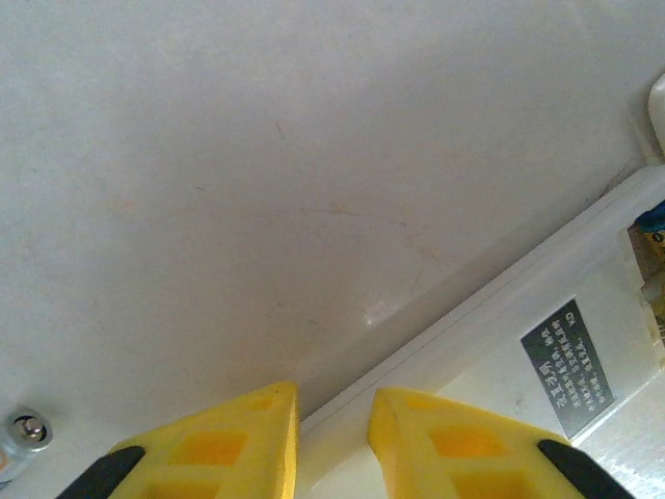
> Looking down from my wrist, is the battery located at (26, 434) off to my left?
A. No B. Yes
B.
